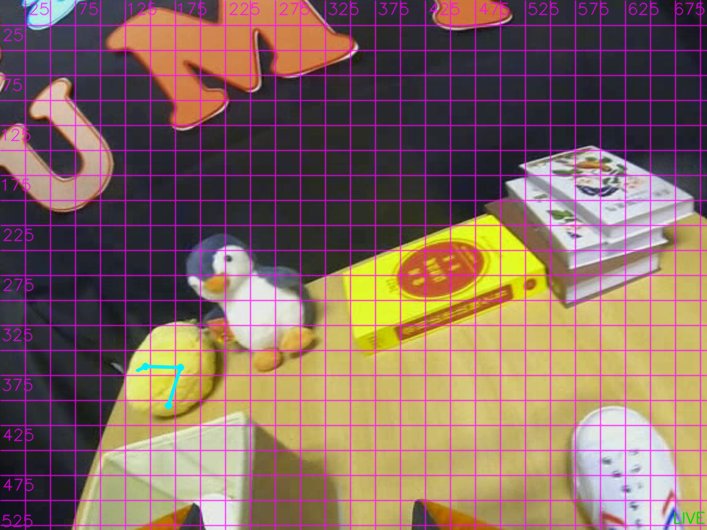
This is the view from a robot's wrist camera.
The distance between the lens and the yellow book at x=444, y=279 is 541 millimetres.
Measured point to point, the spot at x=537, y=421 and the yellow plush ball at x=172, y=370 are 500 millimetres apart.
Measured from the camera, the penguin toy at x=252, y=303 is 567 millimetres away.
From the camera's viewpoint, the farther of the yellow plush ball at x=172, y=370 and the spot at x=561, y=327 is the yellow plush ball at x=172, y=370.
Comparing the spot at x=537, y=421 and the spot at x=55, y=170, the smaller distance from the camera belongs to the spot at x=537, y=421.
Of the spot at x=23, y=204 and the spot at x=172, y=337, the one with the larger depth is the spot at x=23, y=204.
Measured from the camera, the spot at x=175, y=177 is 751 millimetres away.
